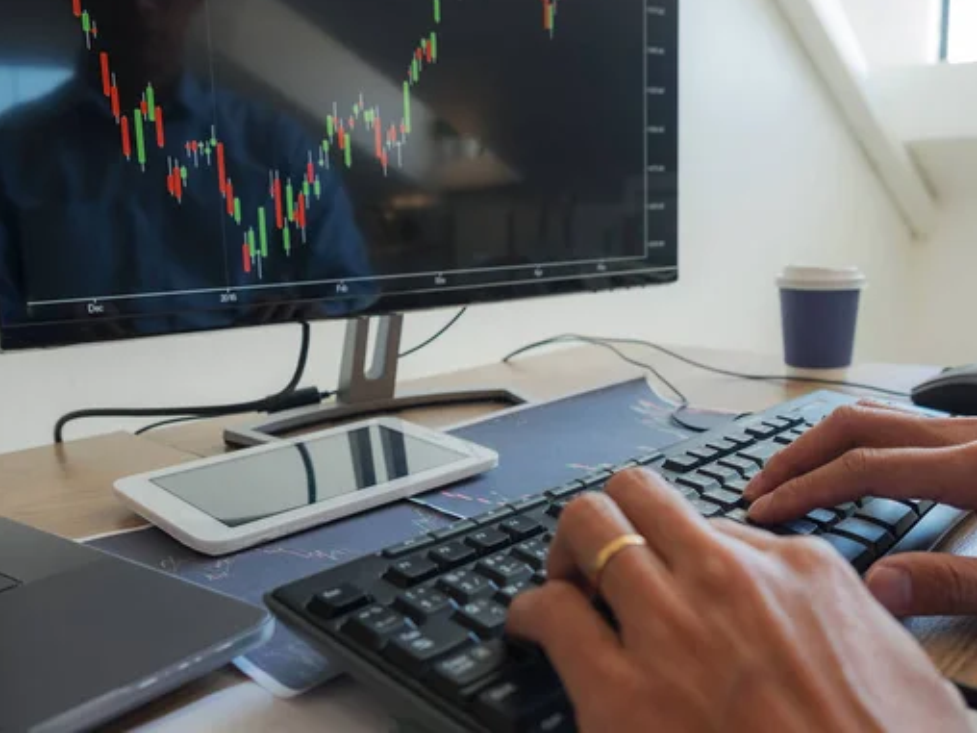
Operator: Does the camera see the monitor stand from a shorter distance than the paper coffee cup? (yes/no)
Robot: Yes
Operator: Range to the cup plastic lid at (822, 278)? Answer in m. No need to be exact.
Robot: 1.01 m
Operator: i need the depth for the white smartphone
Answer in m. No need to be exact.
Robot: 0.70 m
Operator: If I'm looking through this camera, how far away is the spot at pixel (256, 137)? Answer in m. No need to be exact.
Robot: 0.74 m
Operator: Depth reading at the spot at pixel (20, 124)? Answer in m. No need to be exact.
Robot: 0.67 m
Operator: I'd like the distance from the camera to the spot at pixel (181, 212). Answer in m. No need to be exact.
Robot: 0.72 m
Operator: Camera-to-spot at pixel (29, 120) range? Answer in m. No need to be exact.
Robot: 0.67 m
